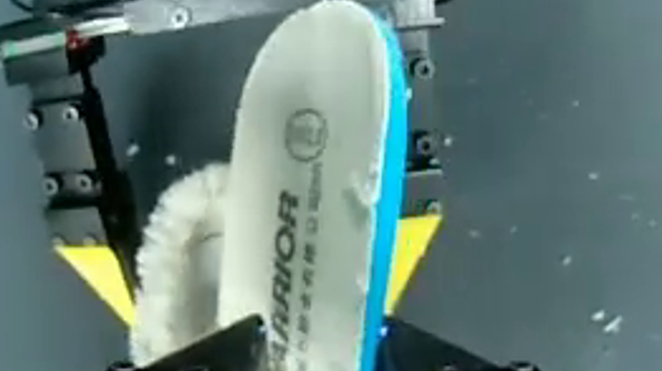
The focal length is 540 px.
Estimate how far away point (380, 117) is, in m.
0.105
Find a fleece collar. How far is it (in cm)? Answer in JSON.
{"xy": [173, 271], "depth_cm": 14.2}
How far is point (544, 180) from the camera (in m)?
0.188
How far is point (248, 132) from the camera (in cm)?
14.0
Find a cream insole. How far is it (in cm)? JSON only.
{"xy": [314, 246], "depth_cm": 11.6}
